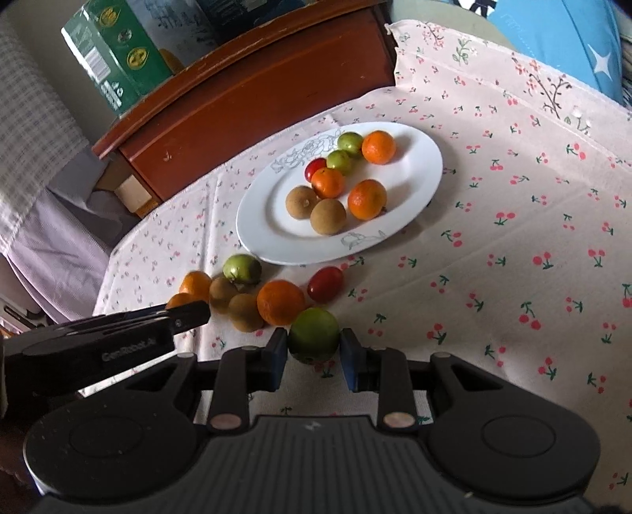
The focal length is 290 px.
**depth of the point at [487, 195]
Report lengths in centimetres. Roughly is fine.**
19 centimetres

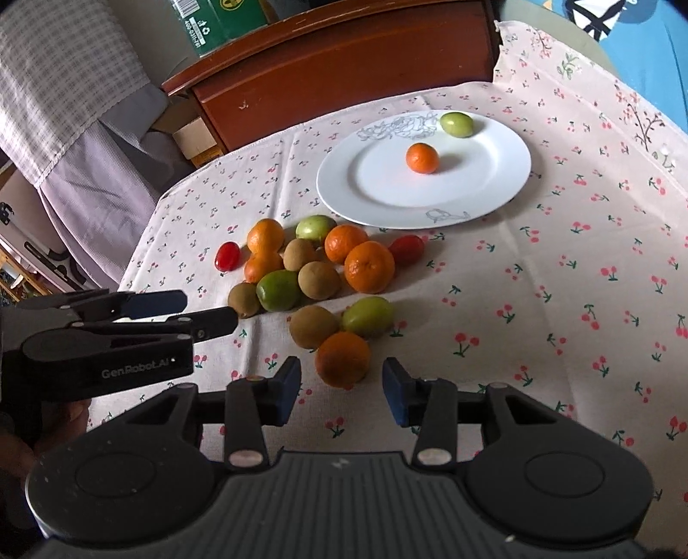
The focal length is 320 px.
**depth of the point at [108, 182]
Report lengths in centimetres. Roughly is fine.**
51 centimetres

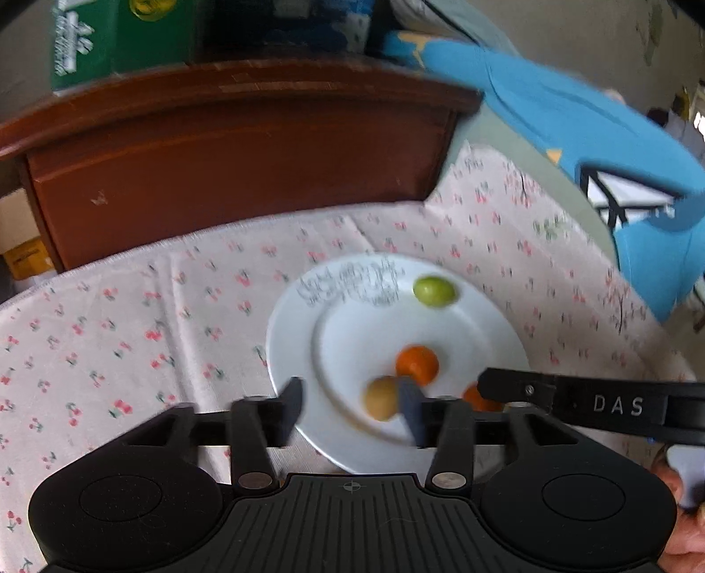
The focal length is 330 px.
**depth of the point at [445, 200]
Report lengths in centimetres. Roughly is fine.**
39 centimetres

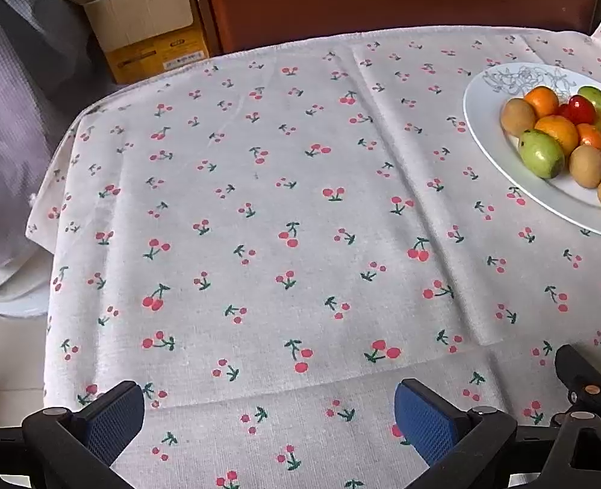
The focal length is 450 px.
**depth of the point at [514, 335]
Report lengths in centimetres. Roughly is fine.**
22 centimetres

